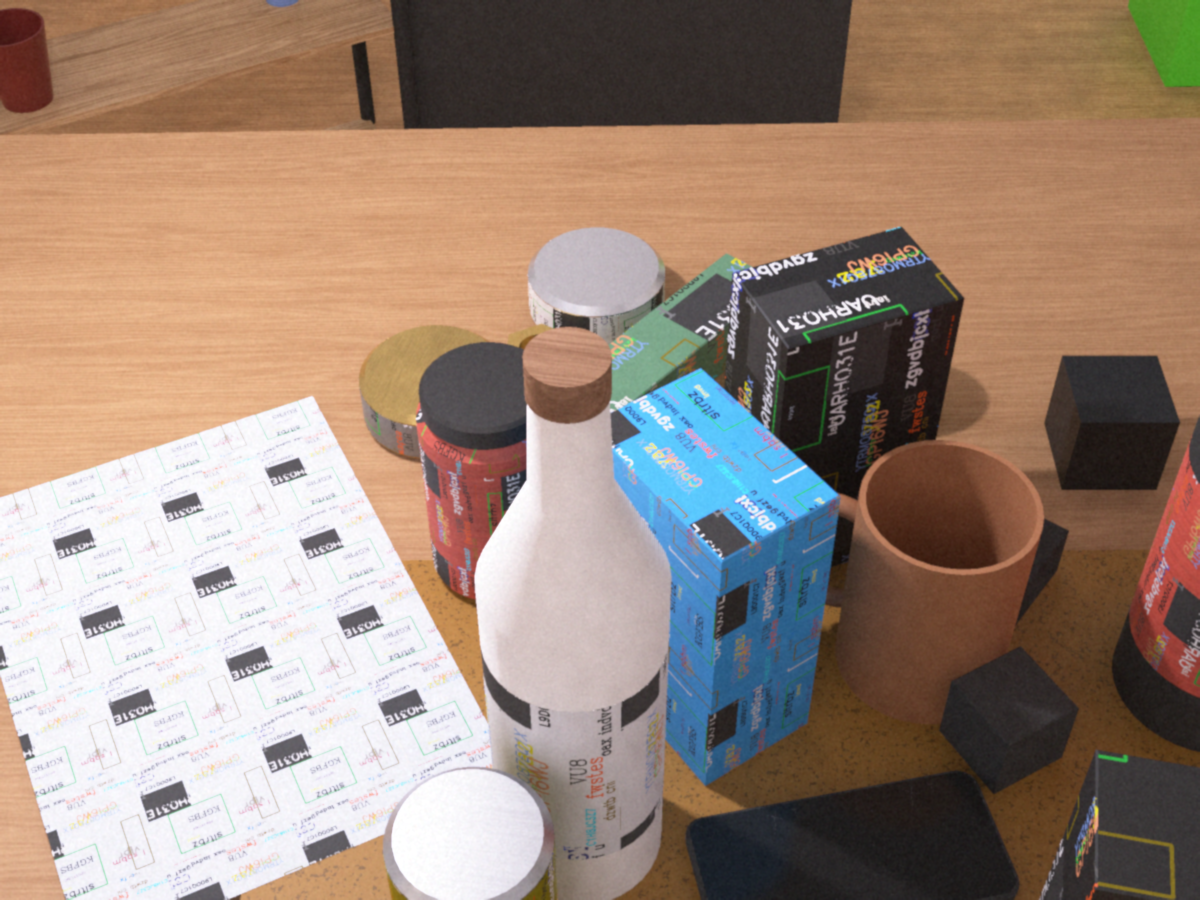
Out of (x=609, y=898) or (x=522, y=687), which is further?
(x=609, y=898)

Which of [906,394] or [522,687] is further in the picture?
[906,394]

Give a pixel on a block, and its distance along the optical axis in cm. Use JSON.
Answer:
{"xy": [1110, 422], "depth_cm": 87.9}

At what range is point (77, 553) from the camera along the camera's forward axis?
884 millimetres

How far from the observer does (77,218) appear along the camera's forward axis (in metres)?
1.096

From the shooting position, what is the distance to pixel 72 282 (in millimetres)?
1049

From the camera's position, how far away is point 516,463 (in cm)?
78.2

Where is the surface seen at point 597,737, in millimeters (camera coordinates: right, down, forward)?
(-1, 114, 642)

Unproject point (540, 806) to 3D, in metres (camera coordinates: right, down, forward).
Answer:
(-0.023, 0.139, 0.633)

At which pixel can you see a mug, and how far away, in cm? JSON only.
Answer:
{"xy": [921, 605], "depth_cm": 74.1}

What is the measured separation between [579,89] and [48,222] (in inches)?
47.82

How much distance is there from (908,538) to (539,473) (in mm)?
313

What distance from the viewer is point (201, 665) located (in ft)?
2.725

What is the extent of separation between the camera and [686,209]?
1099mm

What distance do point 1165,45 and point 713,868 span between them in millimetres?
2056

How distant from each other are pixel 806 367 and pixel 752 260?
0.320 meters

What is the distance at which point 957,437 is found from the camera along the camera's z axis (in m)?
0.946

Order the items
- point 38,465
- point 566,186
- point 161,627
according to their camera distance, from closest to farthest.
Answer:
point 161,627
point 38,465
point 566,186

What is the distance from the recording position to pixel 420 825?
0.626 meters
